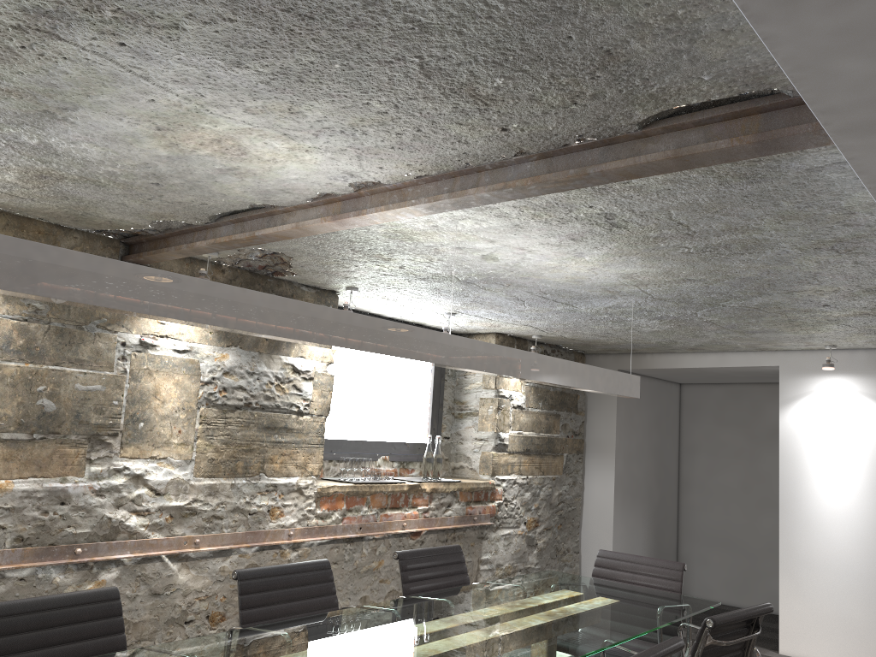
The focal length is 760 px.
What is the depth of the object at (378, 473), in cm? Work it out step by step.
Endpoints: (363, 473), (394, 474)
Physical span ≈ 19.4 cm
Apparent span = √((394 − 363)² + (474 − 473)²) = 31 px
Depth = focal length × physical span ÷ apparent span = 760 × 19.4 ÷ 31 = 475.6 cm
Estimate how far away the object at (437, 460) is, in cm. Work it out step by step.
Endpoints: (439, 435), (437, 479)
Physical span ≈ 30.1 cm
Apparent span = √((439 − 437)² + (479 − 435)²) = 44 px
Depth = focal length × physical span ÷ apparent span = 760 × 30.1 ÷ 44 = 519.9 cm
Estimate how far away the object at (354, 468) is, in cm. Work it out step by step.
Endpoints: (340, 469), (372, 469)
Physical span ≈ 19.3 cm
Apparent span = 372 − 340 = 32 px
Depth = focal length × physical span ÷ apparent span = 760 × 19.3 ÷ 32 = 458.4 cm
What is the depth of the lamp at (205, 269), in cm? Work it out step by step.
Endpoints: (212, 253), (204, 279)
Physical span ≈ 12.2 cm
Apparent span = √((212 − 204)² + (279 − 253)²) = 27 px
Depth = focal length × physical span ÷ apparent span = 760 × 12.2 ÷ 27 = 343.4 cm
